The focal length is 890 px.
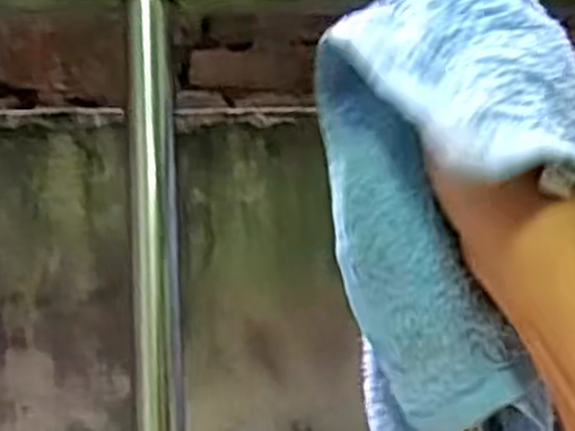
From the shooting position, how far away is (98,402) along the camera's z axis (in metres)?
0.87

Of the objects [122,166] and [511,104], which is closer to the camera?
[511,104]

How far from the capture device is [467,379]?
0.973 feet

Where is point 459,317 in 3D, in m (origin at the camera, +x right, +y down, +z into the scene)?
(0.057, 0.034, 0.294)

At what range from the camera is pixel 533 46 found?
289 millimetres

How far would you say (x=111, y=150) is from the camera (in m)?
0.92

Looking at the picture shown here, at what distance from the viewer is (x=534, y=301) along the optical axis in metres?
0.26

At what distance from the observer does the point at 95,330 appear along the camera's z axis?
886 millimetres

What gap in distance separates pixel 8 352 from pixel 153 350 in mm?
608

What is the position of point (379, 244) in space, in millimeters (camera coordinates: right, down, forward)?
(31, 10, 303)

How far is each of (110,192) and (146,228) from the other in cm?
61.4

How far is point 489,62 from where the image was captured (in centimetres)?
28.2

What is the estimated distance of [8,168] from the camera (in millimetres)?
905

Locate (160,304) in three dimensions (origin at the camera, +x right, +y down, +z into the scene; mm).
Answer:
(-44, 31, 311)

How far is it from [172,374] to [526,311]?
4.89 inches

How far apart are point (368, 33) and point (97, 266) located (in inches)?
25.67

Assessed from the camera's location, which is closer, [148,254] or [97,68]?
[148,254]

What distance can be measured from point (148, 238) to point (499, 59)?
0.438 feet

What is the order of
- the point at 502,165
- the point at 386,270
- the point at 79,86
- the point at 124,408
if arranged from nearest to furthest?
the point at 502,165, the point at 386,270, the point at 124,408, the point at 79,86

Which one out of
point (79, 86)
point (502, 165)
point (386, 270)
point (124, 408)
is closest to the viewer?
point (502, 165)

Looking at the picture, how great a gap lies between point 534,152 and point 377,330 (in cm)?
9.1

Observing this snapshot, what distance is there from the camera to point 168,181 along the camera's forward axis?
0.32 meters
